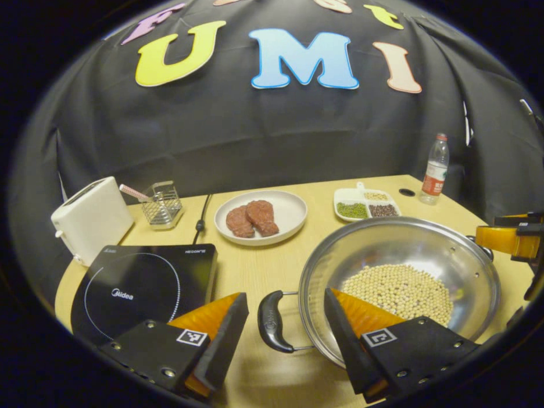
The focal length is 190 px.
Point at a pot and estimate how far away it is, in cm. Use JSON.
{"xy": [399, 240], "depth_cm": 25.2}
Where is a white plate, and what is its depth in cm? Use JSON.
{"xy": [290, 208], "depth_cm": 46.4}
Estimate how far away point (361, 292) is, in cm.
21.0
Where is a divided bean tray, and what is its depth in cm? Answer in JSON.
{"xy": [347, 196], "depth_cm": 47.8}
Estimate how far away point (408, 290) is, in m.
0.19
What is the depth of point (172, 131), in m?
0.48
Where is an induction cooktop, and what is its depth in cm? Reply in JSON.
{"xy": [146, 282], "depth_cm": 19.0}
